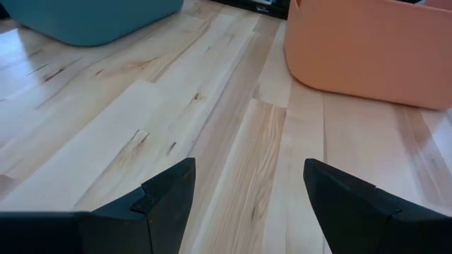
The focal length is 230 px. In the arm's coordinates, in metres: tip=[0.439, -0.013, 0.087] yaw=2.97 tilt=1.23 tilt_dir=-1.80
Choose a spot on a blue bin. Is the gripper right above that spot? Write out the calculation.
Blue bin: pixel (83, 22)
Going straight down, the gripper lands at: (225, 239)
Offset right in the image ≈ -0.181 m
Offset up in the image ≈ 0.213 m
Image right, in the arm's axes = (cos(yaw), sin(yaw)) = (cos(2.97), sin(2.97)) = (-0.985, 0.171)
Image up, in the arm's axes = (-sin(yaw), cos(yaw)) = (-0.171, -0.985)
Move = offset right × image right + offset up × image up = -0.181 × (-0.985, 0.171) + 0.213 × (-0.171, -0.985) = (0.142, -0.241) m
Goal = tip + move = (0.439, -0.013) + (0.142, -0.241) = (0.581, -0.254) m
Distance to move = √(0.142² + (-0.241)²) = 0.280 m
Lined up (within 0.02 m)? 0.280 ≥ 0.02, so no
